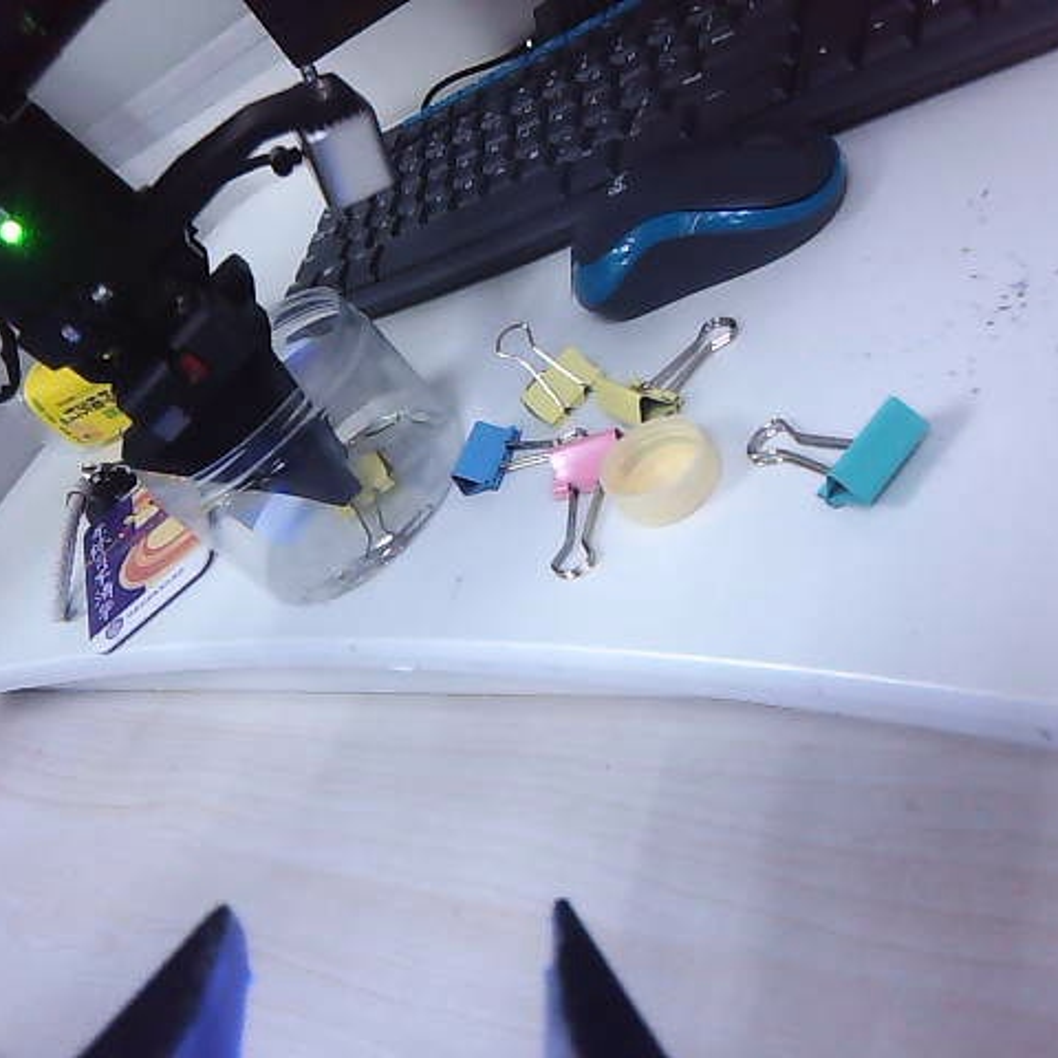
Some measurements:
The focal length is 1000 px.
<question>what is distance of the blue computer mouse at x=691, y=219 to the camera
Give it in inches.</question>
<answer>Around 13 inches.</answer>
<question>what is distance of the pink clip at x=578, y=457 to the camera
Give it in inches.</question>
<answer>Around 12 inches.</answer>
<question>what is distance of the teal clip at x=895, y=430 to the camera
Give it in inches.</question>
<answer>Around 9 inches.</answer>
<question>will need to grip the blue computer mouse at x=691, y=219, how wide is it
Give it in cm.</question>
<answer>That'd be about 5 centimetres.</answer>
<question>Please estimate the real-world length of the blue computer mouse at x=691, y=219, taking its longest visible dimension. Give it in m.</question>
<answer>I'd guess 0.09 metres.</answer>
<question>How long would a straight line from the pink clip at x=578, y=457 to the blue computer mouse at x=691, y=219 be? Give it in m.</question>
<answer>approx 0.09 metres</answer>
